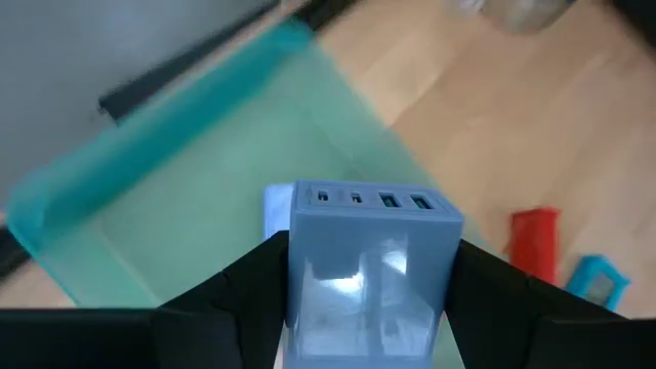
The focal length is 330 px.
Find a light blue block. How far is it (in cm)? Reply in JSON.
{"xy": [372, 249], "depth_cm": 8.2}
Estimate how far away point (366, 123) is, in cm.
27.4
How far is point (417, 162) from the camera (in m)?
0.28
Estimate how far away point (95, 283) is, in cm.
20.3
